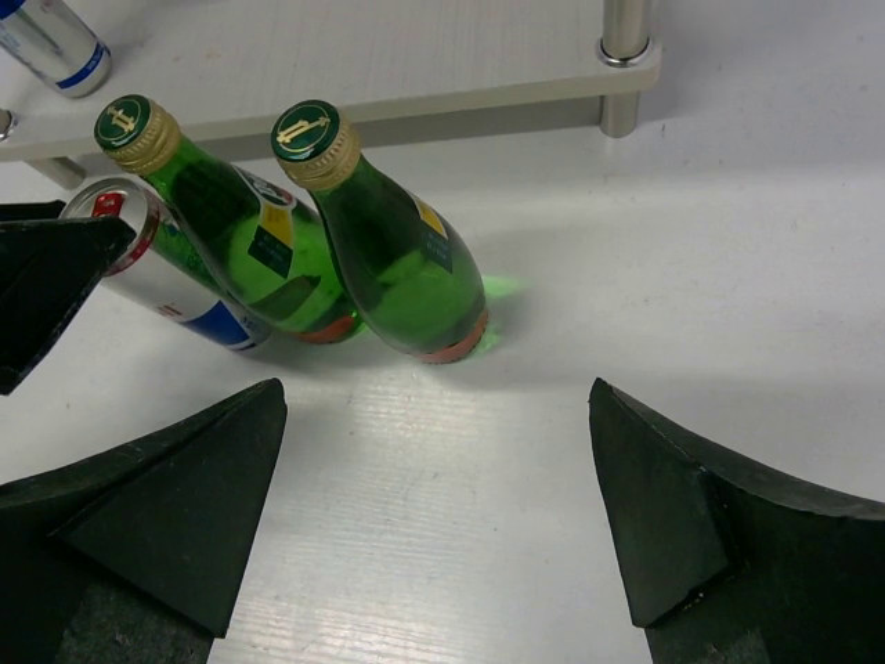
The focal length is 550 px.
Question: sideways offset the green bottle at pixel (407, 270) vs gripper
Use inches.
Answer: left: 0.6 in

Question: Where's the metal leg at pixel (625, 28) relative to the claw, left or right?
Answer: right

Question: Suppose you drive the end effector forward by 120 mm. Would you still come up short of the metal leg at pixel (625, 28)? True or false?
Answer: true

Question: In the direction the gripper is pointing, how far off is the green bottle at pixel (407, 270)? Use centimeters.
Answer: approx. 8.9 cm

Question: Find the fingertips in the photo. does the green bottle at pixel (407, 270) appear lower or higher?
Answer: higher

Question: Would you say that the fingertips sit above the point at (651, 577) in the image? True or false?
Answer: true

